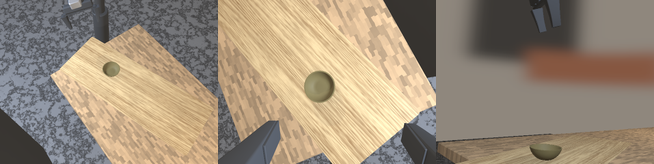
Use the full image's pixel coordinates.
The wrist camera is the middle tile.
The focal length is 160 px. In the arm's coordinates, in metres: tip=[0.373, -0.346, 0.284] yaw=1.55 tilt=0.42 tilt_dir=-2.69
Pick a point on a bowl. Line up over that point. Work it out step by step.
Bowl: at (319, 86)
Spot straight below the gripper: (355, 101)
Gap right in the picture ≈ -0.096 m
Gap up in the picture ≈ 0.037 m
Picture right, in the arm's axes = (cos(yaw), sin(yaw)) = (cos(1.55), sin(1.55)) = (0.021, 1.000)
Picture up, in the arm's axes = (-sin(yaw), cos(yaw)) = (-1.000, 0.021)
Move = gap right * picture right + gap up * picture up = -0.096 * (0.021, 1.000) + 0.037 * (-1.000, 0.021) = (-0.039, -0.095) m
Goal = tip + move = (0.373, -0.346) + (-0.039, -0.095) = (0.334, -0.441) m
Length of the move = sqrt((-0.039)^2 + (-0.095)^2) = 0.103 m
Already lined up (within 0.02 m)? 0.103 >= 0.02, so no
